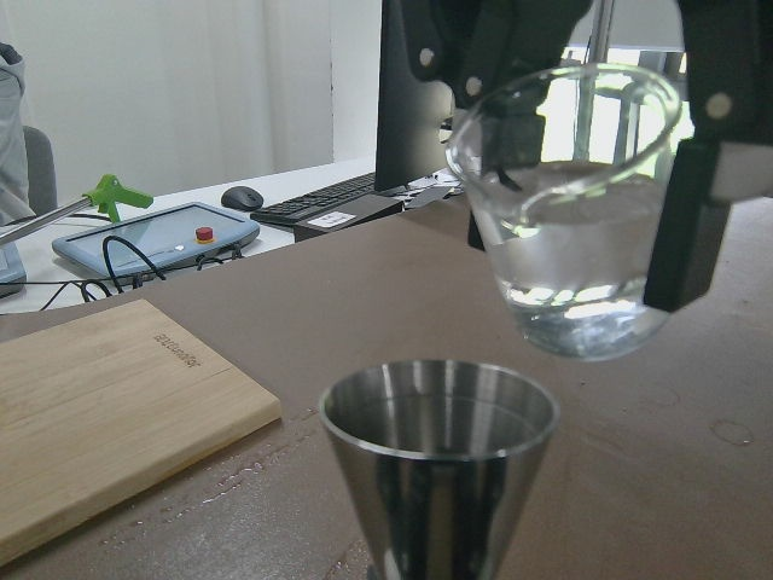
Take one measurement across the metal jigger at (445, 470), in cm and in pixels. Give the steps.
Physical size ≈ 4.0 cm
Edges: (342, 470), (536, 470)
Size in pixels = 536 - 342 = 194 px
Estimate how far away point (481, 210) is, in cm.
14.0
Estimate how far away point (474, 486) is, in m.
0.11
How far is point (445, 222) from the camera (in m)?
0.86
